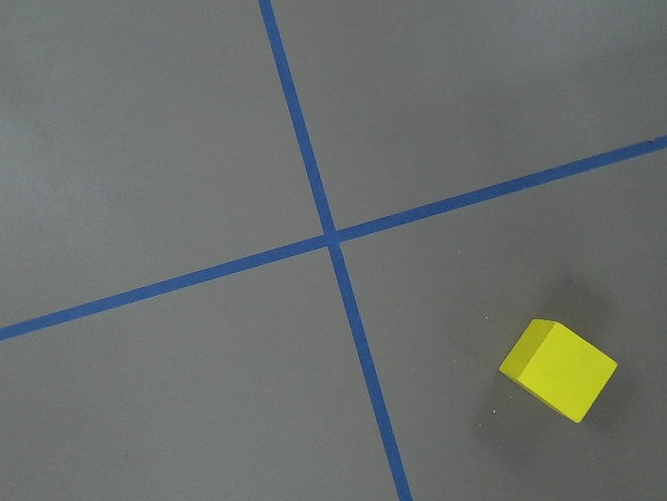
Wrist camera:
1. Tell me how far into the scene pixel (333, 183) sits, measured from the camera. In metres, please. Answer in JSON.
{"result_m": 0.408}
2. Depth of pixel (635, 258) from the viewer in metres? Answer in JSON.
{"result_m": 0.388}
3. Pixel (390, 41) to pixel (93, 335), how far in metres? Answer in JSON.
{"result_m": 0.344}
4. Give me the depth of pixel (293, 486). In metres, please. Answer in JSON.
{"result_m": 0.387}
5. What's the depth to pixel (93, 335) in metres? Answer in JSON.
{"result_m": 0.406}
